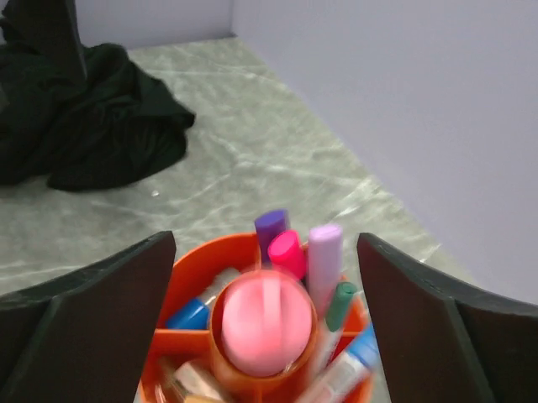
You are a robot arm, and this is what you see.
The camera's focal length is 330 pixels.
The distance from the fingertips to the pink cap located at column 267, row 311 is 4.4 cm.
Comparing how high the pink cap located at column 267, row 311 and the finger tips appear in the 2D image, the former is lower.
